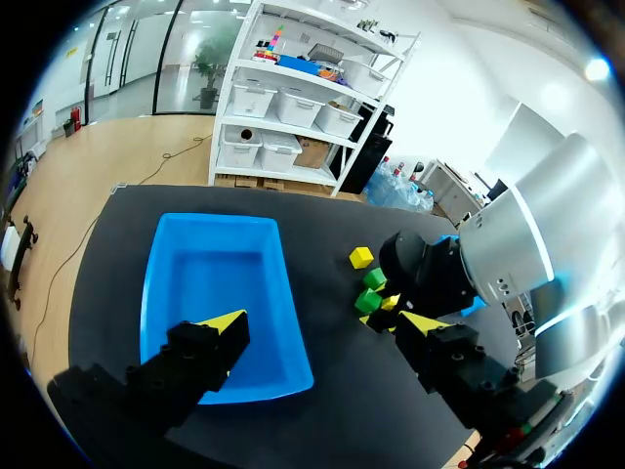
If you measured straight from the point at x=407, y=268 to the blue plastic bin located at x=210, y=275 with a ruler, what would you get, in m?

About 0.262 meters apart.

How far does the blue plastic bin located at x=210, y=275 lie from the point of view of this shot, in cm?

The blue plastic bin located at x=210, y=275 sits about 26.6 centimeters away.

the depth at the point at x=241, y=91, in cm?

I'd say 99.9 centimeters.

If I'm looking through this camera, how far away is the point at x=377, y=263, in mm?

Depth: 433 millimeters.

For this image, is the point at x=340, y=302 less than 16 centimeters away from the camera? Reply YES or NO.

NO

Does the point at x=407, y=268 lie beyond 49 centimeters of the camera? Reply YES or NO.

NO

